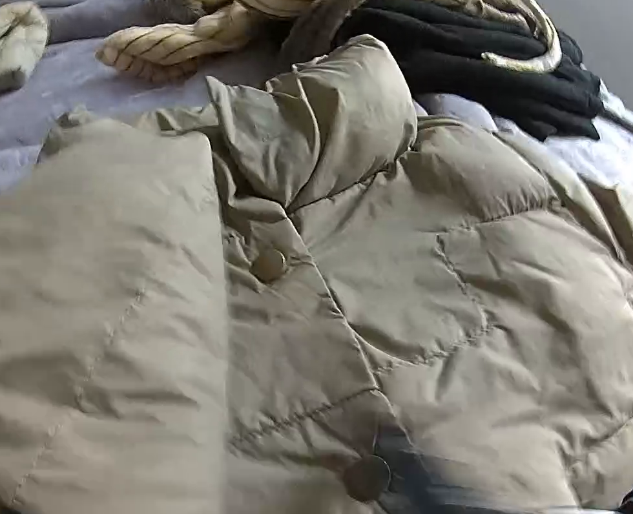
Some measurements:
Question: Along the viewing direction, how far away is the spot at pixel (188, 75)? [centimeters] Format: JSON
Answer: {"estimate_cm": 40.1}

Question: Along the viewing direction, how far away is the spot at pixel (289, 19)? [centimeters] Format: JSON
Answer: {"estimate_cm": 36.6}

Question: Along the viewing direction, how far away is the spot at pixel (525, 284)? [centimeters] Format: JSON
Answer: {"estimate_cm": 20.3}

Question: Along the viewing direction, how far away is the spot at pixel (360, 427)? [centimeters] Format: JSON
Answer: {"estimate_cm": 14.2}

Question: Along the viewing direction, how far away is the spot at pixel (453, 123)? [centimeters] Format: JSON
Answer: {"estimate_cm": 28.7}

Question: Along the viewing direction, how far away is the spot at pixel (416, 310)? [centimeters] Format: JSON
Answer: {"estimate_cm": 18.5}

